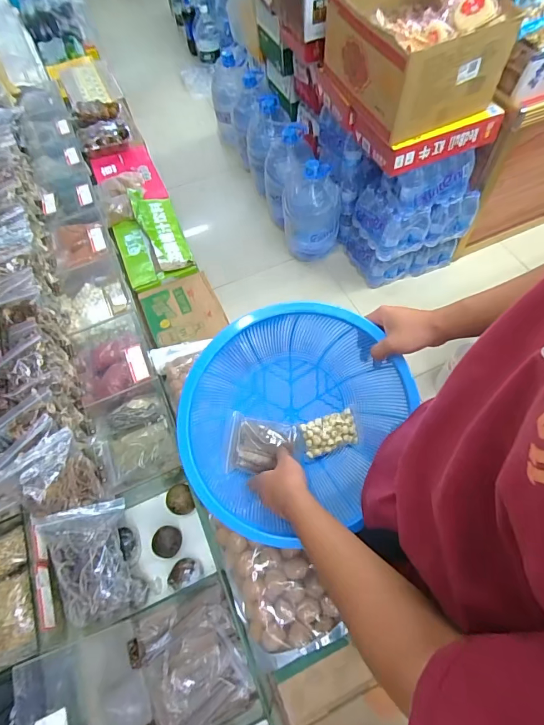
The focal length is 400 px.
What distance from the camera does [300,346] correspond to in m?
0.660

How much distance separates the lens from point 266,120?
1693 millimetres

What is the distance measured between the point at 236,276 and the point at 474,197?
1545 mm

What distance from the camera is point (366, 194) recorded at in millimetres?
1545

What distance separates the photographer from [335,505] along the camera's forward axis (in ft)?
2.034

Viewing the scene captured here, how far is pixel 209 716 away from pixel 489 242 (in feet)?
6.224

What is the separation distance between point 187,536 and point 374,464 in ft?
1.476

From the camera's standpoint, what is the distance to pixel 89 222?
3.581 ft

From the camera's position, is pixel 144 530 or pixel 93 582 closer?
pixel 93 582

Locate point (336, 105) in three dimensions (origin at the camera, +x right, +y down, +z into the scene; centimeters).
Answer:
(21.8, -87.1, 134.6)

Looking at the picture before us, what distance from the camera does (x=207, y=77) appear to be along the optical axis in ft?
7.926

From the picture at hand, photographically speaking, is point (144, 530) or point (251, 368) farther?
point (144, 530)

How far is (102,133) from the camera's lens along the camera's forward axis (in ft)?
4.054

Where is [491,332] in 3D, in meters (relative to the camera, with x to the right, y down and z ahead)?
(0.175, -0.024, 0.316)

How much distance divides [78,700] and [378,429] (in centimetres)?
58.3

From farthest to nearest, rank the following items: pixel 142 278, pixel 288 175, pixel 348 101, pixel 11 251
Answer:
pixel 288 175 → pixel 348 101 → pixel 142 278 → pixel 11 251

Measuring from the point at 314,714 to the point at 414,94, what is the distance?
4.468 feet

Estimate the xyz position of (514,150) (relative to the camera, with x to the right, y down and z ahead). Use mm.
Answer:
(833, -726, 1363)

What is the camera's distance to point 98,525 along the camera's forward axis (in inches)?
25.78

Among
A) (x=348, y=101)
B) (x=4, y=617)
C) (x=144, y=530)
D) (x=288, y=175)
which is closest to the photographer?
(x=4, y=617)

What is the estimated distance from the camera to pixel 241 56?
6.263 ft

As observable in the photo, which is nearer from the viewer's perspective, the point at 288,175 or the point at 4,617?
the point at 4,617

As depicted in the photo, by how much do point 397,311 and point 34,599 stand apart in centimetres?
67.6
